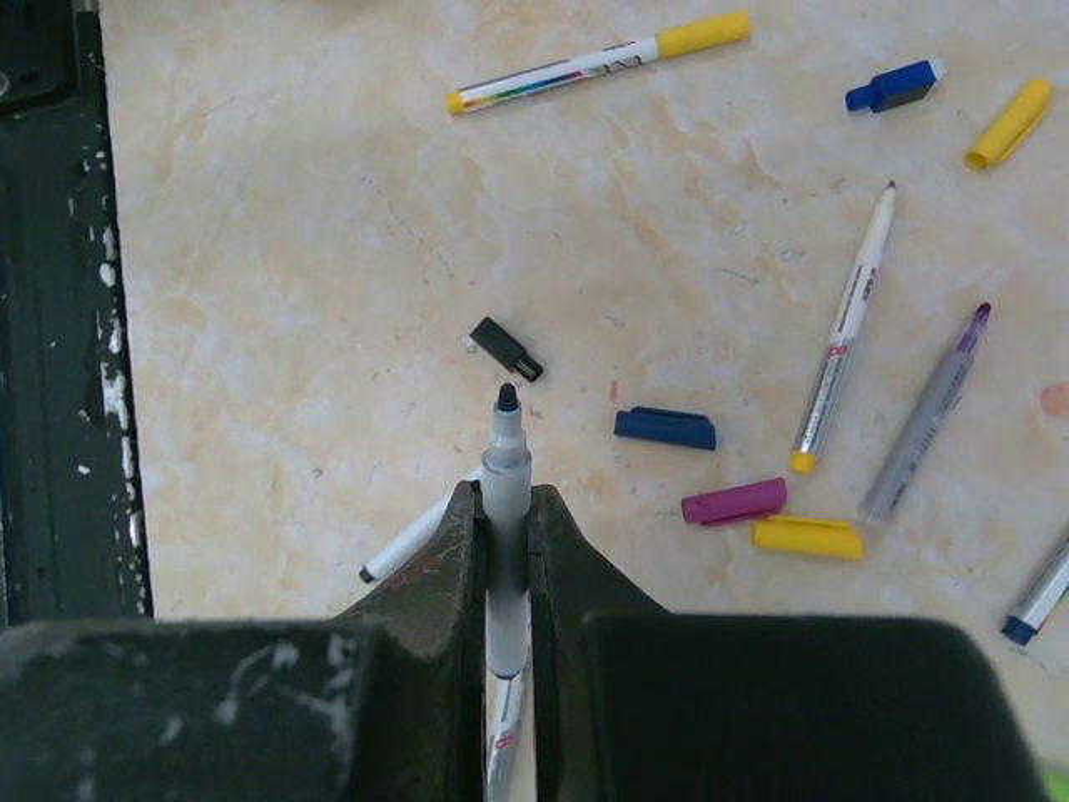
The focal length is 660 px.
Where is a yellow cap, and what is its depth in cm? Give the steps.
Location: (807, 535)
Edge pixels: (752, 530), (860, 542)
Size in pixels = √((860 - 752)² + (542 - 530)²) = 109 px
Real size ≈ 4.1 cm
Depth = focal length · real size / size in pixels = 660 · 4.1 / 109 = 24.8 cm
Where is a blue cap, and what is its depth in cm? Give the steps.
Location: (692, 430)
Edge pixels: (617, 418), (714, 433)
Size in pixels = √((714 - 617)² + (433 - 418)²) = 98 px
Real size ≈ 4.0 cm
Depth = focal length · real size / size in pixels = 660 · 4.0 / 98 = 26.9 cm
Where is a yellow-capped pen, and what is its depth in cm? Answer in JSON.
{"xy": [725, 29], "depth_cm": 29.1}
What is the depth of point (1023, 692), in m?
0.251
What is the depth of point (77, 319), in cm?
31.5
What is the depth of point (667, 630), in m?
0.034
